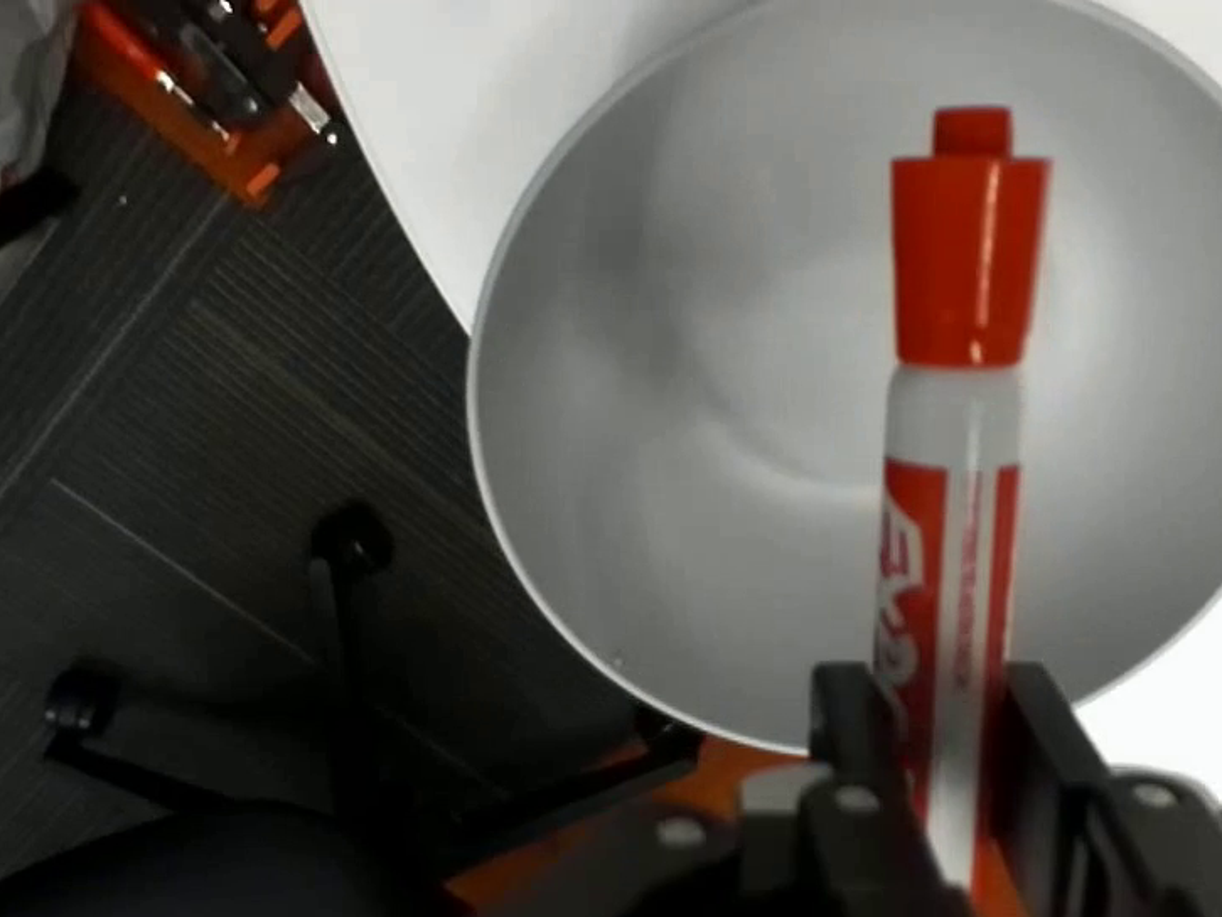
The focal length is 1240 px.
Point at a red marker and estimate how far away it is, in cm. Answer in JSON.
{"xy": [958, 422], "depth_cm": 14.4}
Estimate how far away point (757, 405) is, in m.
0.32
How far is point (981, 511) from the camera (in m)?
0.15
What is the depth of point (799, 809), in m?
0.12
